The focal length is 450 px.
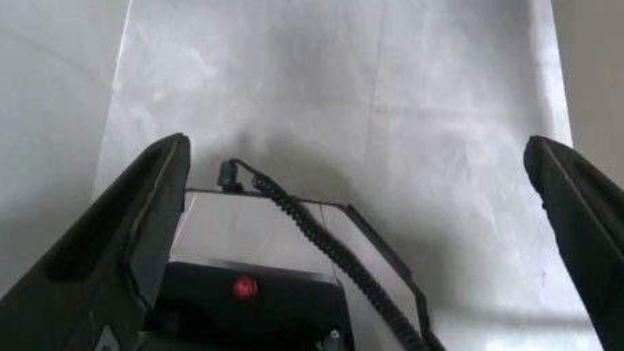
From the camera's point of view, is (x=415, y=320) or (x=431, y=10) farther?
(x=431, y=10)

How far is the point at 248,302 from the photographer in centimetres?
59.7

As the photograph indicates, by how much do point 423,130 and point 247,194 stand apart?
0.369 meters

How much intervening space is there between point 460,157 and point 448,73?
16.1cm

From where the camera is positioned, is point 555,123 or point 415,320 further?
point 555,123

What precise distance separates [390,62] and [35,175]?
67.5 cm

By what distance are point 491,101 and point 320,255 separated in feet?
1.468

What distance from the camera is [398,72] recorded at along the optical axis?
33.13 inches

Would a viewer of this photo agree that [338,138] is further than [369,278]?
Yes

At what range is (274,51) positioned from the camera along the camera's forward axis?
0.903 metres

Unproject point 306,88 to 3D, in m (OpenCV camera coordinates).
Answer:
(-0.010, -0.170, 0.876)

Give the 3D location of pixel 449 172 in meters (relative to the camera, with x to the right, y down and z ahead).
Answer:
(0.244, -0.005, 0.790)

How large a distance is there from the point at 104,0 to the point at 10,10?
214mm

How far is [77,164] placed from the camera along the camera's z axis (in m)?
0.899

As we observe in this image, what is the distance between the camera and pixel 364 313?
55.1 cm

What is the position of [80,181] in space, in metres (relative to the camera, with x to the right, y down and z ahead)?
(-0.462, 0.010, 0.913)

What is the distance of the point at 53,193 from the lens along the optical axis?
33.53 inches

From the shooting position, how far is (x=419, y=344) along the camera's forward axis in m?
0.527

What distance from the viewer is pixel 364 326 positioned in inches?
21.62

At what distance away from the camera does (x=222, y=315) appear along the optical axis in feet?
2.015

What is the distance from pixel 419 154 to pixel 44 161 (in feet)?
2.221
